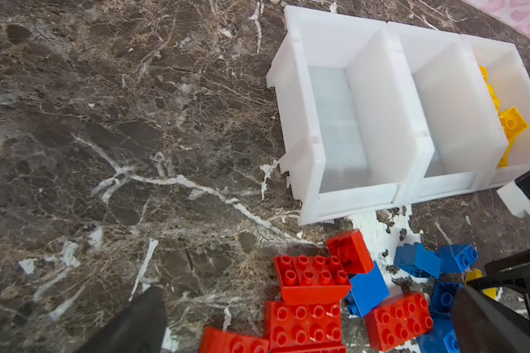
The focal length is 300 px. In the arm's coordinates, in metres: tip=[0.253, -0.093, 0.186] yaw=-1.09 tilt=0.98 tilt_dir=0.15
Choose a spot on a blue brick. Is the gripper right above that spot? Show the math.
Blue brick: pixel (416, 260)
Going straight down, the gripper lands at: (212, 290)
Gap right in the image ≈ 0.186 m
Gap up in the image ≈ 0.021 m
Image right, in the arm's axes = (cos(yaw), sin(yaw)) = (cos(-1.09), sin(-1.09)) = (0.462, -0.887)
Image up, in the arm's axes = (-sin(yaw), cos(yaw)) = (0.887, 0.462)
Move = gap right · image right + gap up · image up = 0.186 · (0.462, -0.887) + 0.021 · (0.887, 0.462) = (0.105, -0.155) m
New position = tip + move = (0.253, -0.093) + (0.105, -0.155) = (0.358, -0.248) m
Length of the move = √(0.105² + (-0.155)²) = 0.187 m
Lined up (within 0.02 m)? 0.187 ≥ 0.02, so no
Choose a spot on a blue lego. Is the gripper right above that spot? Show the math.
Blue lego: pixel (457, 257)
Going straight down, the gripper lands at: (212, 290)
Gap right in the image ≈ 0.237 m
Gap up in the image ≈ 0.025 m
Image right, in the arm's axes = (cos(yaw), sin(yaw)) = (cos(-1.09), sin(-1.09)) = (0.462, -0.887)
Image up, in the arm's axes = (-sin(yaw), cos(yaw)) = (0.887, 0.462)
Move = gap right · image right + gap up · image up = 0.237 · (0.462, -0.887) + 0.025 · (0.887, 0.462) = (0.132, -0.199) m
New position = tip + move = (0.253, -0.093) + (0.132, -0.199) = (0.385, -0.292) m
Length of the move = √(0.132² + (-0.199)²) = 0.239 m
Lined up (within 0.02 m)? 0.239 ≥ 0.02, so no
